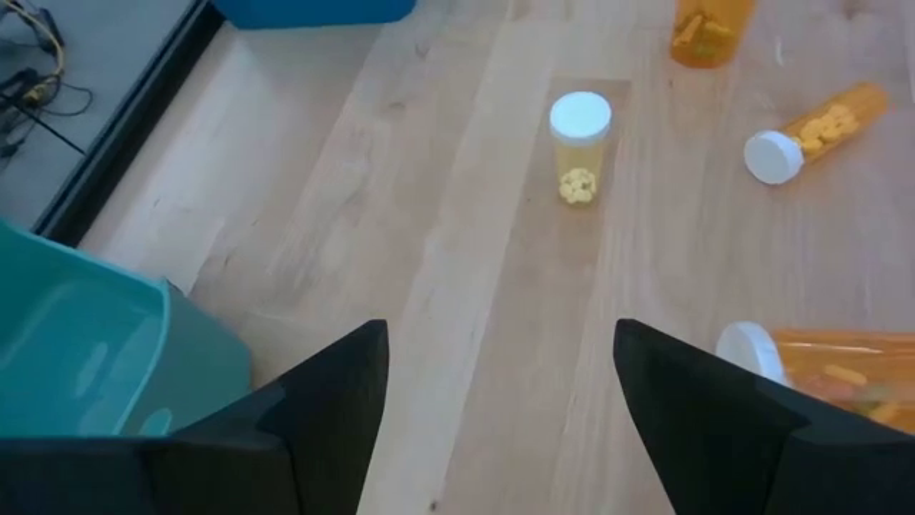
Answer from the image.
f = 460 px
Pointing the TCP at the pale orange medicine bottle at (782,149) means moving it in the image up.
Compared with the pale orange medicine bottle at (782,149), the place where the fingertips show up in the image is lower.
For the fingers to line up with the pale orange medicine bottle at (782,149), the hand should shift 14.0 centimeters right.
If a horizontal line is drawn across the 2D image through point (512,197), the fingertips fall below it.
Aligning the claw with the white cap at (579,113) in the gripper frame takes 4.2 centimeters right and 4.7 centimeters up.
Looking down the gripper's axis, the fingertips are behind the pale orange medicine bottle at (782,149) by 12.4 centimeters.
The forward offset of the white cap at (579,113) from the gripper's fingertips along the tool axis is 11.7 centimeters.
